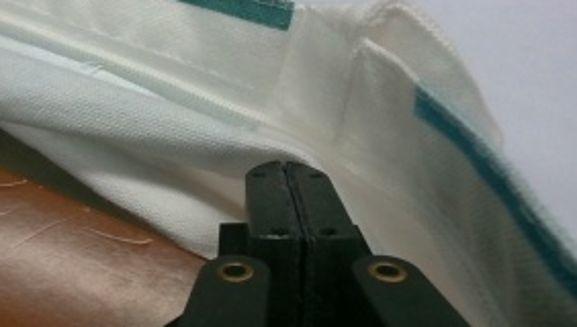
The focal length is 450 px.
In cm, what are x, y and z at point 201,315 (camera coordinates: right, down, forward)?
(-1.2, 2.1, 6.0)

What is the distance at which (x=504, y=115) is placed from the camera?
20.9cm

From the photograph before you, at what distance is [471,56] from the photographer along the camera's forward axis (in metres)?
0.228

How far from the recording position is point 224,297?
0.064 meters

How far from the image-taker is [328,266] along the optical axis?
0.261ft

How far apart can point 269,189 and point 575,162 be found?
161mm

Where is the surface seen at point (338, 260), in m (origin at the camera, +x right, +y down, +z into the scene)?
(0.009, 0.017, 0.080)

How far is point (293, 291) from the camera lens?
80 mm

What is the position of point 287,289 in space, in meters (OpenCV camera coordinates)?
(0.000, 0.023, 0.080)

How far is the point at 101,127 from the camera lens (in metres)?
0.107

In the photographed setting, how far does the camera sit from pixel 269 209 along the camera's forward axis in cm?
8.9

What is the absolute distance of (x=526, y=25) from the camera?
24.9 centimetres

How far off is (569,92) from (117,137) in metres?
0.211

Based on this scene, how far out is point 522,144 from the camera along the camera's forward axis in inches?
7.89
